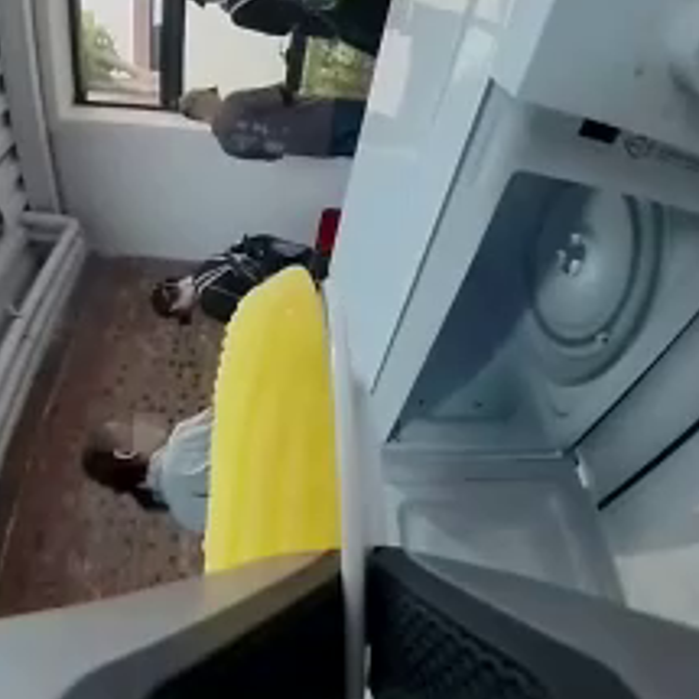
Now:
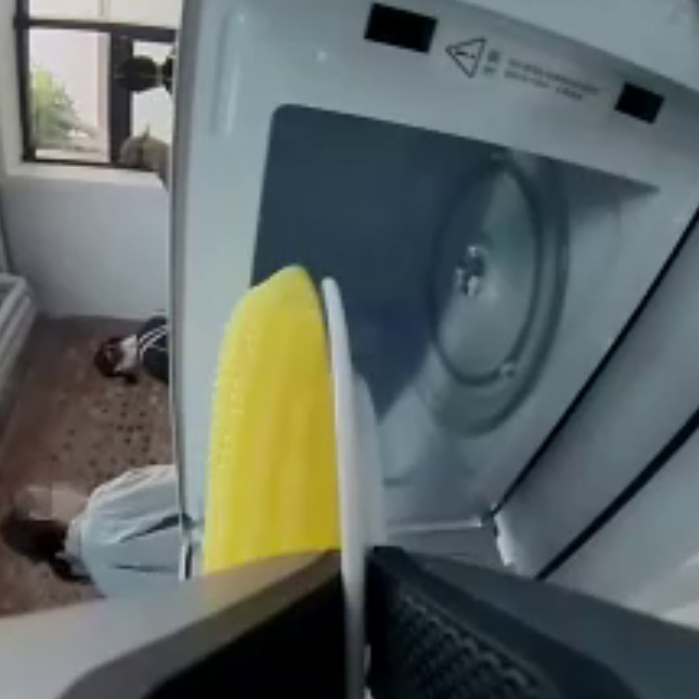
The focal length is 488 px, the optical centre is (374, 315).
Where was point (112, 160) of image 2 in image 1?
[162, 104]
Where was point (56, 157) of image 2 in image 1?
[107, 100]
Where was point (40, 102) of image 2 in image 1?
[87, 44]
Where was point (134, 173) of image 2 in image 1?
[185, 119]
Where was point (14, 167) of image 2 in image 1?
[66, 110]
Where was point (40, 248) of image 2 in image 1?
[92, 190]
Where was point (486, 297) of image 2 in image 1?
[585, 276]
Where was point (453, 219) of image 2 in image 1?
[552, 212]
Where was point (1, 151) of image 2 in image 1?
[54, 94]
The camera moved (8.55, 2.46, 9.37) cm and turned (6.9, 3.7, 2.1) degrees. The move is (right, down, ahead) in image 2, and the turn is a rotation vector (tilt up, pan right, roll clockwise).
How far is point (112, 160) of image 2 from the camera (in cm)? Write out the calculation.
In image 1: (162, 104)
Lens distortion: too large to triangulate
Depth by eye ≈ 310.2 cm
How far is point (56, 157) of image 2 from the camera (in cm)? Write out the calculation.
In image 1: (107, 100)
Lens distortion: too large to triangulate
Depth by eye ≈ 301.6 cm
